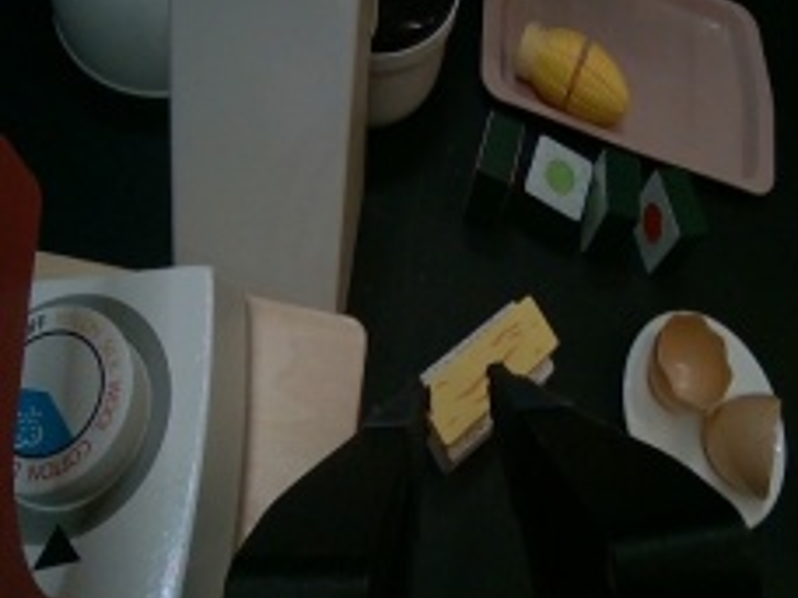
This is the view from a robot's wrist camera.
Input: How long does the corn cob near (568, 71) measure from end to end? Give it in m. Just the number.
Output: 0.075
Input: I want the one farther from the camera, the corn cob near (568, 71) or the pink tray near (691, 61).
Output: pink tray
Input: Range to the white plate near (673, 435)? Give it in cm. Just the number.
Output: 29.4
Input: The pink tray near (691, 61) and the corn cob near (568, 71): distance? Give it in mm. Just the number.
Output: 136
